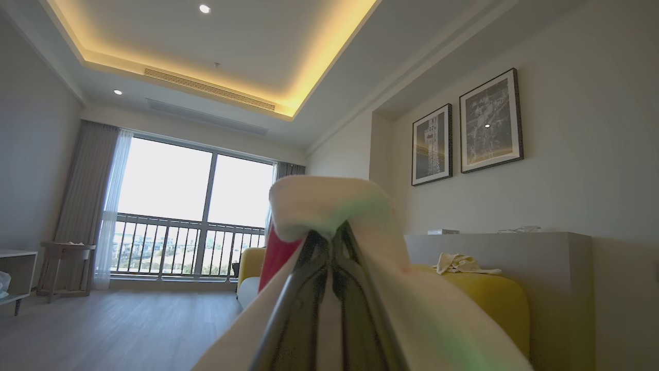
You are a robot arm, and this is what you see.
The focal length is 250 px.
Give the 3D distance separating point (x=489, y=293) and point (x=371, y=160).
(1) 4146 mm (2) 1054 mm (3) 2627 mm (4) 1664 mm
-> (4) 1664 mm
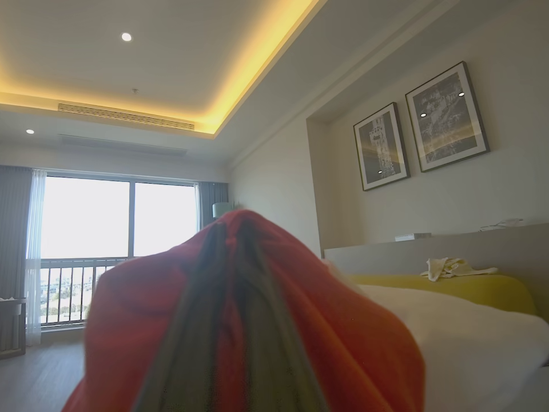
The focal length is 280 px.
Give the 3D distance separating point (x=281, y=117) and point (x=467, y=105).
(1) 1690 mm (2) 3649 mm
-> (1) 1690 mm
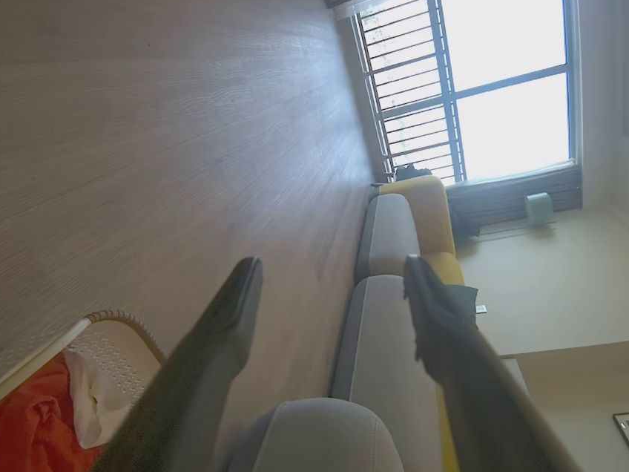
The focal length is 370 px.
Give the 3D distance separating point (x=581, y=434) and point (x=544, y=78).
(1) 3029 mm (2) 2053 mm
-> (1) 3029 mm
